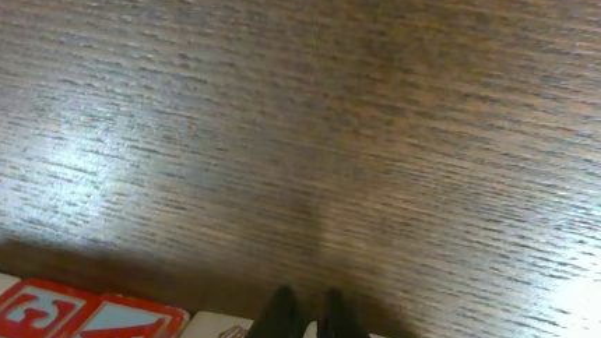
Between the spot at pixel (320, 224) and the spot at pixel (445, 261), how far is it in cm? ~2.8 centimetres
depth from camera for the spot at pixel (53, 30)
Give it in cm. Depth: 10.1 centimetres.
please estimate depth for the spot at pixel (336, 187)
Give it in cm. Roughly 9.7 centimetres from the viewpoint.
How big is the depth gap between the spot at pixel (90, 129) and the spot at pixel (197, 32) in cm? Something like 2.0 centimetres.
Let me know the depth of the spot at pixel (445, 261). Give it in cm. About 9.7 centimetres.
